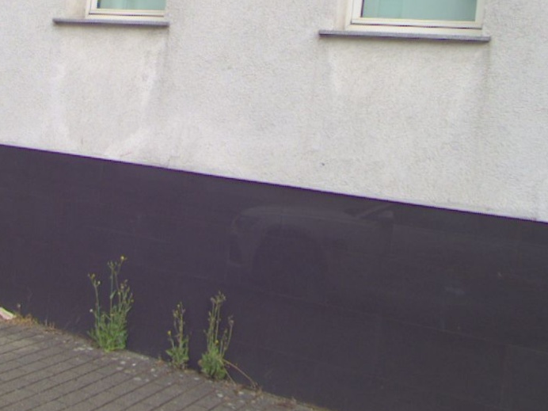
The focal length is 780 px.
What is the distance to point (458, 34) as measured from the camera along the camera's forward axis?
14.4ft

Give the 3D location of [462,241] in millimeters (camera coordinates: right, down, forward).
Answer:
(914, 165, 4132)

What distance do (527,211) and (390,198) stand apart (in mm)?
640

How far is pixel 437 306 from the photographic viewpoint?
417 centimetres

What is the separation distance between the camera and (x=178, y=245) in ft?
15.3

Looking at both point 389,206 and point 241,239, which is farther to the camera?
point 241,239

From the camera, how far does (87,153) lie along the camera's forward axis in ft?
16.1

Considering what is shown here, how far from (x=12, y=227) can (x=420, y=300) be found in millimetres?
2655

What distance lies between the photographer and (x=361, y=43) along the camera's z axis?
14.1ft

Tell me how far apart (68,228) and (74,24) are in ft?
4.21

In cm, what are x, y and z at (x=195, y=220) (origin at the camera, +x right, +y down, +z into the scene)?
(-47, 9, 463)

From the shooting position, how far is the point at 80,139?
493 centimetres

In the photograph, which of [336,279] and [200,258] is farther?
[200,258]

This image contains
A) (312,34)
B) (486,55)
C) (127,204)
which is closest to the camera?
(486,55)

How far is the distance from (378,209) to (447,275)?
46 centimetres

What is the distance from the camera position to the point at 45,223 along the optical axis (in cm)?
496

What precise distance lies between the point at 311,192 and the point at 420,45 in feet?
3.05

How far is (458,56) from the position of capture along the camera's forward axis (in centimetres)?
416

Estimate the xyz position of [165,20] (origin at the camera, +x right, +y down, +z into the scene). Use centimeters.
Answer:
(-68, -112, 483)

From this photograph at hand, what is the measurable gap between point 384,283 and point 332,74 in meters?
1.11

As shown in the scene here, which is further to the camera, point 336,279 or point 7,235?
point 7,235

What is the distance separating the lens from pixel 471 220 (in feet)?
13.5

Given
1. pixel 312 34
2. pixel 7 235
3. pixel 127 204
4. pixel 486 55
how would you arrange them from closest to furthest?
pixel 486 55, pixel 312 34, pixel 127 204, pixel 7 235
